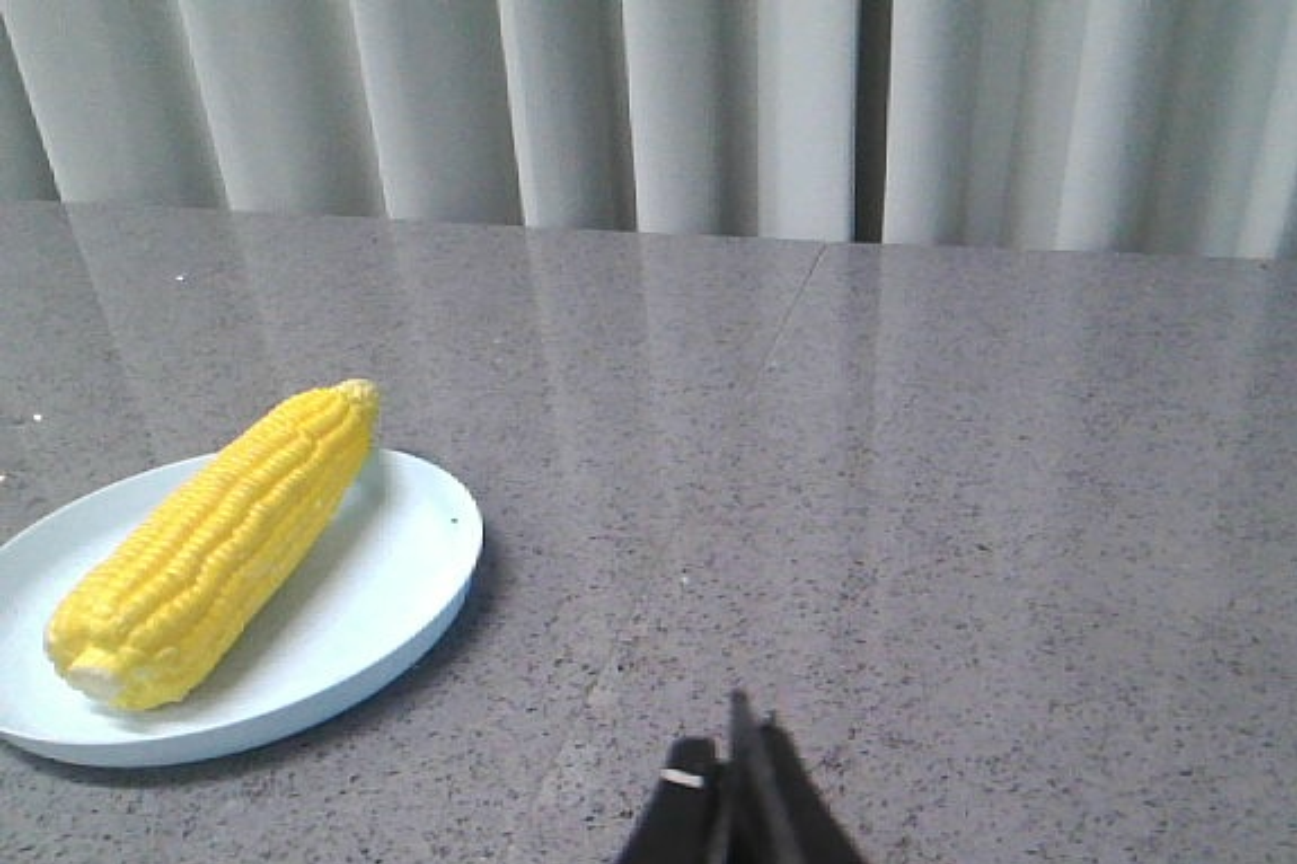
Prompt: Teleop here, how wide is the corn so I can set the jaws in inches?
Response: 1.8

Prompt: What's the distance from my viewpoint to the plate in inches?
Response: 16.4

